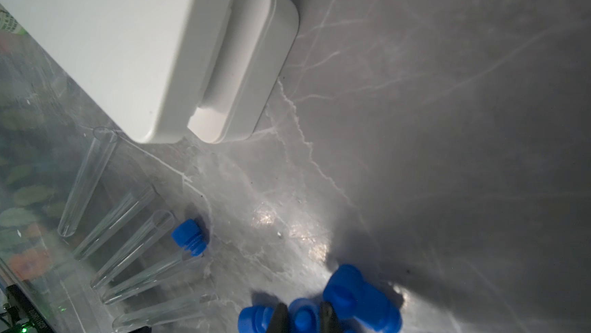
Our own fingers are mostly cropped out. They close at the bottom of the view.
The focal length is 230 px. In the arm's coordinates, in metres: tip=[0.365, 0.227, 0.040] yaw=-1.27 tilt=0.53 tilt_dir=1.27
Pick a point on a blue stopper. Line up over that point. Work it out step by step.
Blue stopper: at (302, 325)
Going straight down, the gripper lands at: (321, 280)
Gap right in the picture ~ 0.007 m, after correcting for the viewing angle (in raw pixels, the point is left of the landing spot)
Gap up in the picture ~ 0.005 m, after correcting for the viewing angle (in raw pixels, the point is below the landing spot)
Picture right, in the arm's axes = (cos(yaw), sin(yaw)) = (cos(-1.27), sin(-1.27)) = (0.296, -0.955)
Picture up, in the arm's axes = (-sin(yaw), cos(yaw)) = (0.955, 0.296)
Move = gap right * picture right + gap up * picture up = 0.007 * (0.296, -0.955) + 0.005 * (0.955, 0.296) = (0.007, -0.005) m
Target = tip + move = (0.365, 0.227) + (0.007, -0.005) = (0.372, 0.222) m
Length of the move = sqrt(0.007**2 + (-0.005)**2) = 0.009 m
Lined up before moving (within 0.02 m)? 0.009 < 0.02, so yes
